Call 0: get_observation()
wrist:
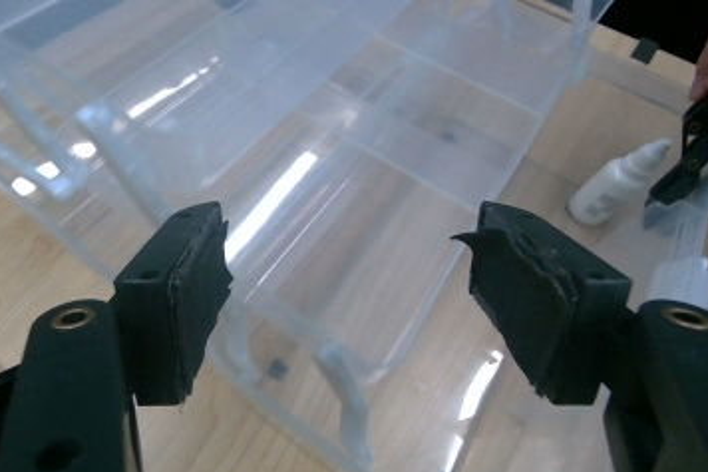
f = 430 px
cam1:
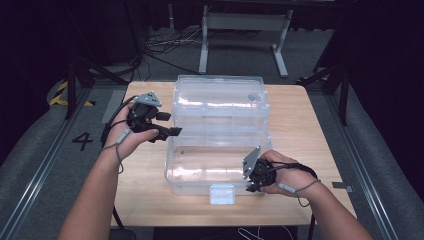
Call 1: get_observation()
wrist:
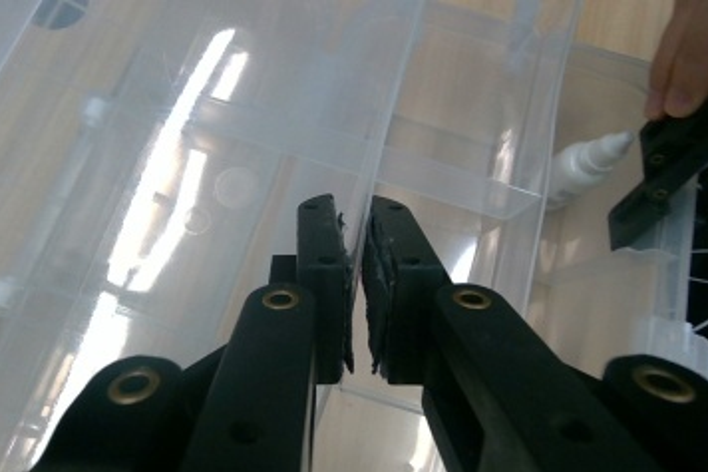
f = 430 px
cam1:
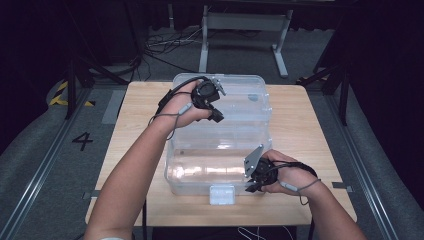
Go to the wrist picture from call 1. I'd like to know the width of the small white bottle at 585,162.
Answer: 29 mm
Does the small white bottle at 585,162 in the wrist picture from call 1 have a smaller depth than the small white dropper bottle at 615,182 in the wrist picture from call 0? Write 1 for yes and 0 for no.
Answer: 1
